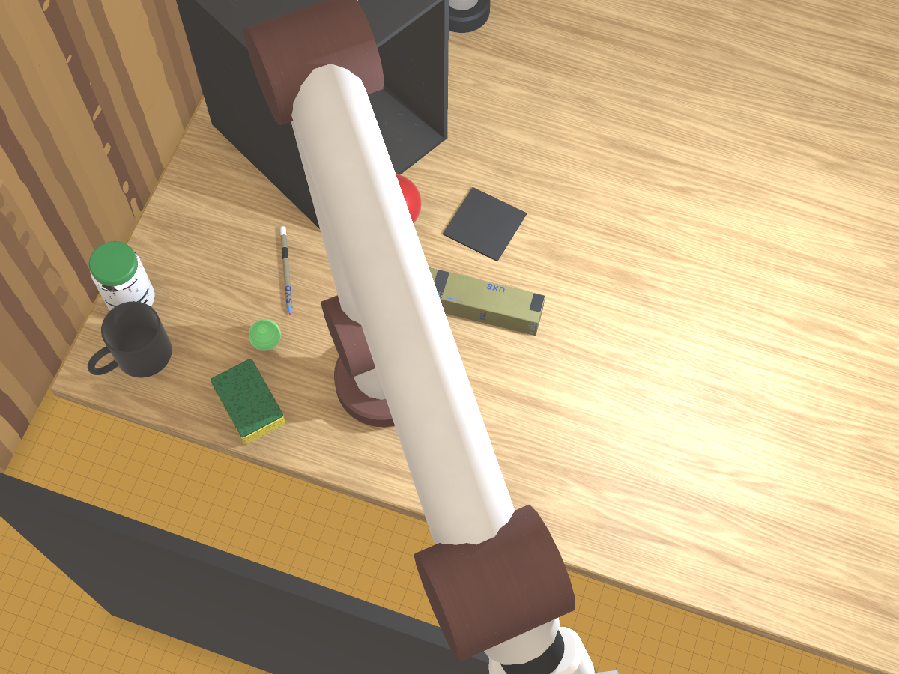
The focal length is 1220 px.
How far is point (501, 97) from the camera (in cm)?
185.5
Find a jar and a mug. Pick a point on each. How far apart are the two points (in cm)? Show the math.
Jar: at (120, 275), depth ≈ 159.7 cm
Mug: at (132, 336), depth ≈ 167.8 cm
Difference across the image ≈ 8.0 cm
Depth difference = 167.8 - 159.7 = 8.1 cm
Distance = √(difference across the image² + depth difference²) = √(8.0² + 8.1²) = 11.4 cm
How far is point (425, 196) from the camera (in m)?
1.78
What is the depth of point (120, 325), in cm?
165.2
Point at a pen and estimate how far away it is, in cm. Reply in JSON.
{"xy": [286, 269], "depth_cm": 171.9}
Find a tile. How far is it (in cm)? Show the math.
Position in the image: (485, 224)
Opposite edges: (457, 210), (512, 237)
Apparent size = √((512 - 457)² + (237 - 210)²) = 61 px
Physical size ≈ 8.9 cm
Distance from the camera = focal length · physical size / apparent size = 1220 · 8.9 / 61 = 178.0 cm
